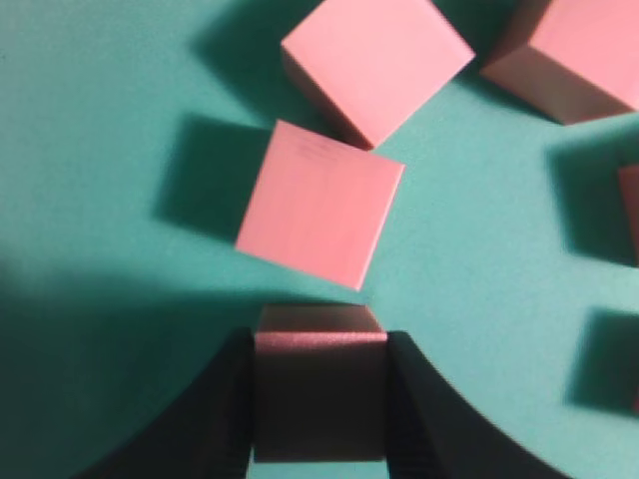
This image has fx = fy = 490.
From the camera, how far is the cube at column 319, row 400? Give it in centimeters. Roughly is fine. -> 11 cm
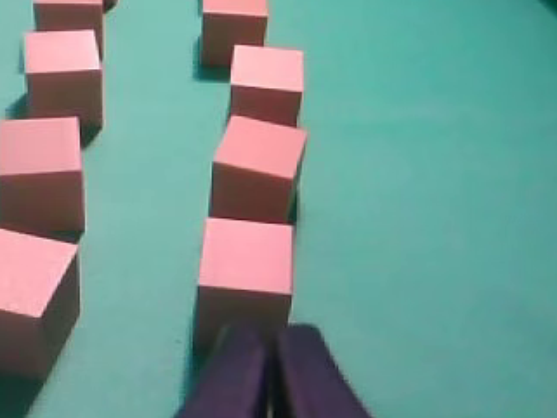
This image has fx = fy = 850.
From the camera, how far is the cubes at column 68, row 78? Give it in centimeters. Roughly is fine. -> 34 cm
